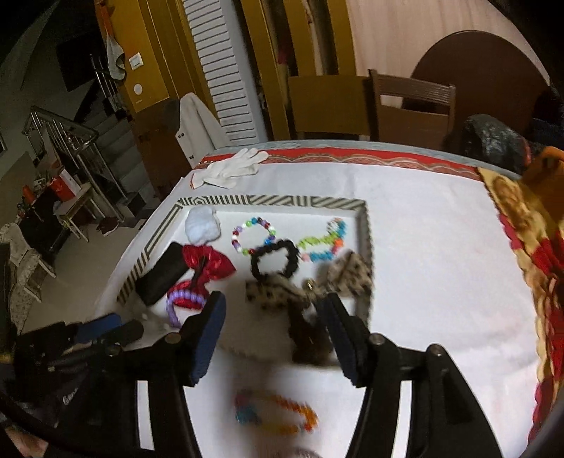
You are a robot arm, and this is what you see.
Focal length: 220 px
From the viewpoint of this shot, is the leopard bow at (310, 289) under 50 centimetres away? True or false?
true
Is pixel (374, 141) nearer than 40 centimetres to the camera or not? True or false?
false
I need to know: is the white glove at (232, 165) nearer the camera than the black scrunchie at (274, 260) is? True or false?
false
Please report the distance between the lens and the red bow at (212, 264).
28.8 centimetres, roughly.
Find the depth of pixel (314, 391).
I'd estimate 17.7 centimetres.
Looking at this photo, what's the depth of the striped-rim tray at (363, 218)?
Estimated at 28.6 centimetres.
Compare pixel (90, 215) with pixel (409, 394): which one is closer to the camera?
Pixel (409, 394), by the look of it.
